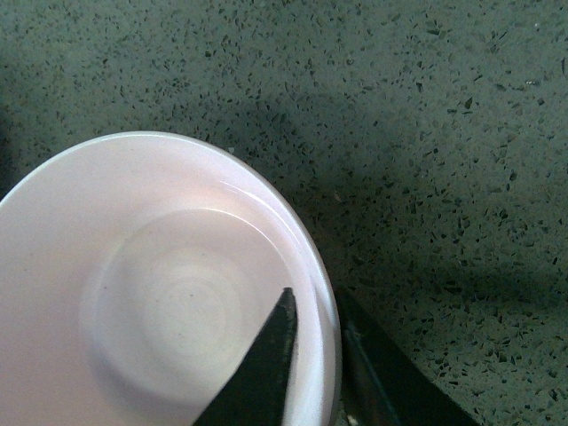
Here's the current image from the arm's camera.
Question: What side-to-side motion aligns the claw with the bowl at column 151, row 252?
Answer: Left: 6.2 centimeters

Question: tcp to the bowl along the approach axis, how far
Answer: 4.0 centimeters

